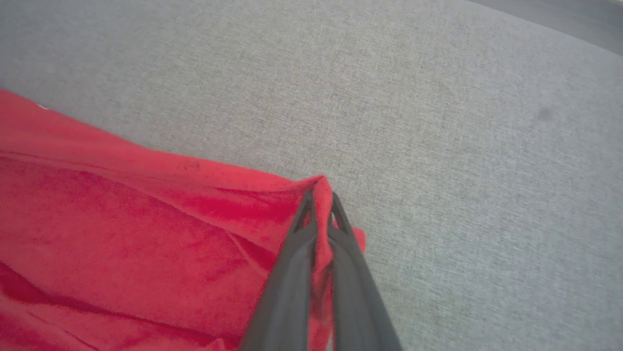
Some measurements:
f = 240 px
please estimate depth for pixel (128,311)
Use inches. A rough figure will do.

Roughly 5 inches.

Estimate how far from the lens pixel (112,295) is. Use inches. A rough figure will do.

Roughly 5 inches.

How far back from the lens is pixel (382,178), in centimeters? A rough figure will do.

Roughly 15 centimeters.

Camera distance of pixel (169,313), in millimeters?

Roughly 125 millimeters.

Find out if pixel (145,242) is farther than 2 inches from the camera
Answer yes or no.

Yes.

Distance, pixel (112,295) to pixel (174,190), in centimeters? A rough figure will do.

Roughly 6 centimeters.

